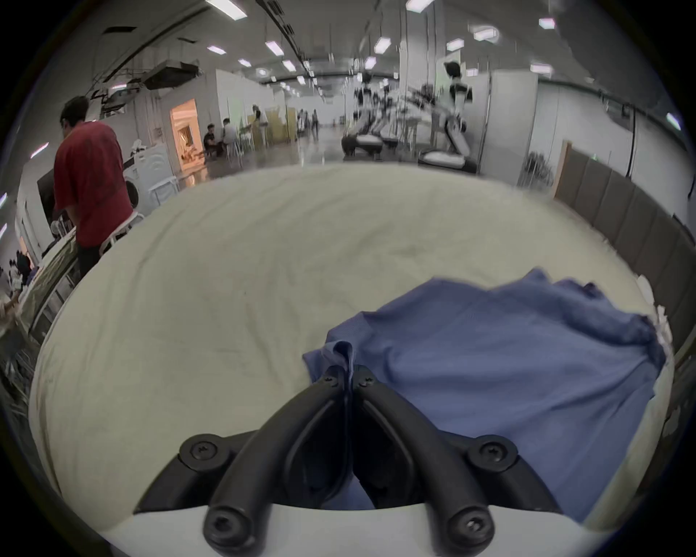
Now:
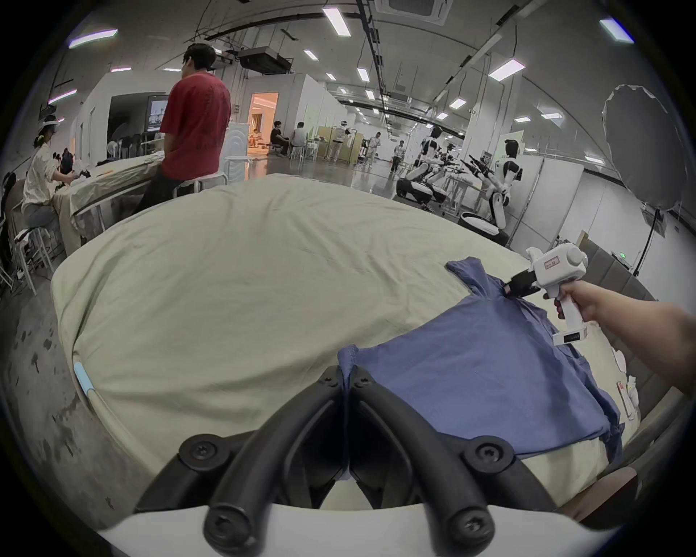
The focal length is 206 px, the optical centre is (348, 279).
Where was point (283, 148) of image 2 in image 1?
[217, 150]
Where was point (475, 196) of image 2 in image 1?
[428, 131]
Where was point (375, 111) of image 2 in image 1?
[301, 80]
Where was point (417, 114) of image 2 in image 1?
[344, 70]
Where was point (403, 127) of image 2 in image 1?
[334, 86]
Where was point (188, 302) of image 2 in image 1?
out of view
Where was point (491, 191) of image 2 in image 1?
[444, 120]
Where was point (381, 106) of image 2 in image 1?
[305, 73]
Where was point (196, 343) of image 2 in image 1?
out of view
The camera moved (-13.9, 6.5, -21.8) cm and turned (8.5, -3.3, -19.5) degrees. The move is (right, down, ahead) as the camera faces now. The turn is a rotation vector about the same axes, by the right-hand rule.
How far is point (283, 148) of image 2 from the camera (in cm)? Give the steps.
Match in image 1: (217, 150)
Lens distortion: too large to triangulate
Estimated depth: about 557.8 cm
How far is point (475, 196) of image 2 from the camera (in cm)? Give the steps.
Match in image 1: (428, 131)
Lens distortion: too large to triangulate
Estimated depth: about 417.3 cm
